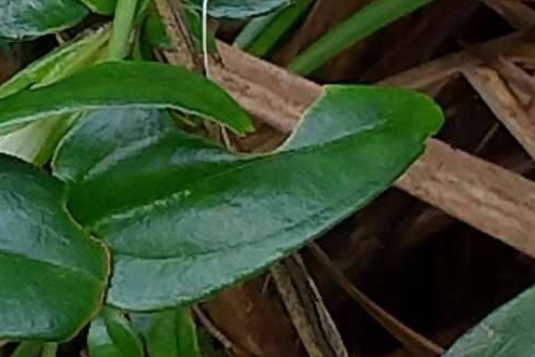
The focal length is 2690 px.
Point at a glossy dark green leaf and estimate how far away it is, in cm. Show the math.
Position in the image: (235, 195)
Edge pixels: (98, 235), (438, 120)
Apparent size = sqrt((438 - 98)^2 + (235 - 120)^2) = 359 px
Physical size: about 4.3 cm
Depth = focal length * physical size / apparent size = 2690 * 4.3 / 359 = 32.2 cm
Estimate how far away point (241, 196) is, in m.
0.318
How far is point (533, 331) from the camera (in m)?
0.385
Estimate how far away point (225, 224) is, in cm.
31.8
